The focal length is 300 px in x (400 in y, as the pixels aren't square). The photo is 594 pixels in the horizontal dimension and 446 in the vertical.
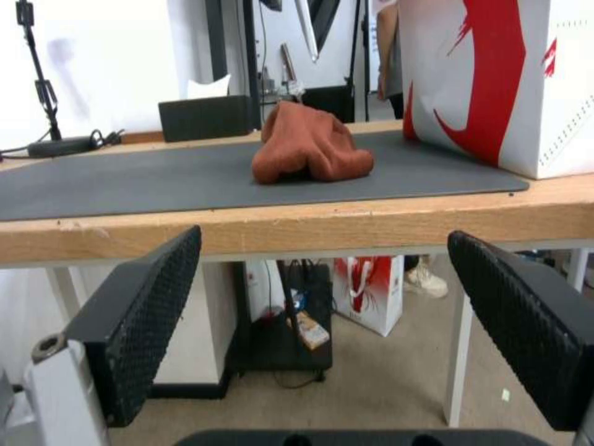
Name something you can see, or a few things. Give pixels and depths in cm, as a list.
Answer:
- bag [495, 80]: 30.4 cm

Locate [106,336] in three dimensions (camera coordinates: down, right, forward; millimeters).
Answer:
(19, -43, 68)

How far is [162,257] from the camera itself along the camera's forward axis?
9.4 centimetres

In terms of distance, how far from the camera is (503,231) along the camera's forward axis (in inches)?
9.10

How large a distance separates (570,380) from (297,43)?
3010 mm

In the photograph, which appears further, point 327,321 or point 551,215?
point 327,321

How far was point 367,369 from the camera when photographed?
1.239 m

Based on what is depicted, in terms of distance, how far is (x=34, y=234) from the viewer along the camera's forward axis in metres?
0.269

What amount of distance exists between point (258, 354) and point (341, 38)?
230.1 cm

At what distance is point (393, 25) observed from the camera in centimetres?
119.8

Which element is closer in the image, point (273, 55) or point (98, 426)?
point (98, 426)

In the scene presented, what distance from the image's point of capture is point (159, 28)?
879mm

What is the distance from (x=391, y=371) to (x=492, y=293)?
1249 mm

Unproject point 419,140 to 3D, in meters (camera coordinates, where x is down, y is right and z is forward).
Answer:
(-0.104, 0.204, 0.497)

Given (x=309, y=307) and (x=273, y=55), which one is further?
(x=273, y=55)

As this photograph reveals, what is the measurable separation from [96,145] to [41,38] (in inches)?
13.55

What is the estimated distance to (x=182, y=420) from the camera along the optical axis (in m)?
1.116

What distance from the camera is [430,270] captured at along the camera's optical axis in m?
1.746
